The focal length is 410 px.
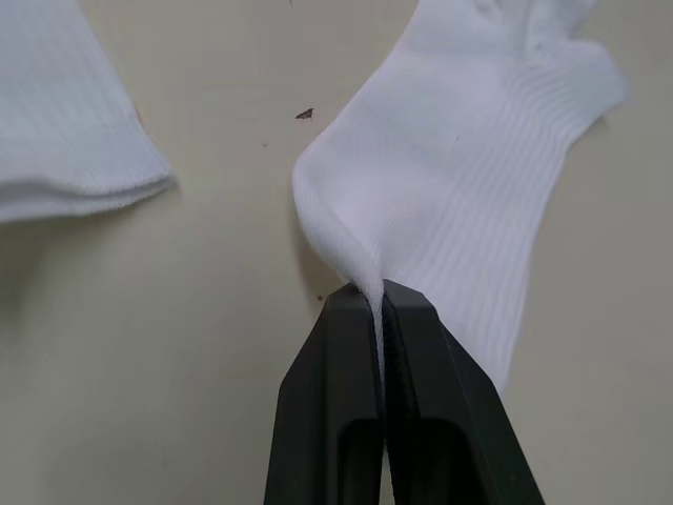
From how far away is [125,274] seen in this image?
100 mm

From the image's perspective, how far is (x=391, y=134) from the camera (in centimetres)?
12.9

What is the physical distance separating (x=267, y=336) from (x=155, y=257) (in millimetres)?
35

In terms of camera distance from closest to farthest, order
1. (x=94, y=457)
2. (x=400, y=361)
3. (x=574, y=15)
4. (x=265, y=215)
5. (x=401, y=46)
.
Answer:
(x=400, y=361) < (x=94, y=457) < (x=265, y=215) < (x=401, y=46) < (x=574, y=15)

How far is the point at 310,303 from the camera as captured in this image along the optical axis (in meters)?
0.110

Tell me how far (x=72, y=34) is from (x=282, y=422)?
11.5cm

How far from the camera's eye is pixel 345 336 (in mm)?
70

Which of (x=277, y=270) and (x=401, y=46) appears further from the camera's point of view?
(x=401, y=46)

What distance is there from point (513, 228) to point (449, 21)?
0.085 meters

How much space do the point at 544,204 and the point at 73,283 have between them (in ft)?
0.479

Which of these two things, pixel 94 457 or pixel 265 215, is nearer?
pixel 94 457

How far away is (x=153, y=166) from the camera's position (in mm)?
107

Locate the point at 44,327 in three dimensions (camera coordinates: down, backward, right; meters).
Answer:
(0.018, -0.092, -0.066)

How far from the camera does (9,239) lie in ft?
0.304

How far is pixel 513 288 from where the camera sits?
0.125 m

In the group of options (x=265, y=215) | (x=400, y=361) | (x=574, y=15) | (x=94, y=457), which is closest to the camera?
(x=400, y=361)

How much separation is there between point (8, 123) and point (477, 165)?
0.434 ft

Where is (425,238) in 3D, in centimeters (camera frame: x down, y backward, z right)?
(-0.3, -11.8, 2.5)

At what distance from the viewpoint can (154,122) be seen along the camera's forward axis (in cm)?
11.1

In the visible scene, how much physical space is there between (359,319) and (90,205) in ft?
0.239

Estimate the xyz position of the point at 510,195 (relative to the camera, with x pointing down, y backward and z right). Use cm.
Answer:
(-1.9, -13.9, 5.9)

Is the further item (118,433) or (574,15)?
(574,15)

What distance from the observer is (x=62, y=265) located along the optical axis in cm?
9.5
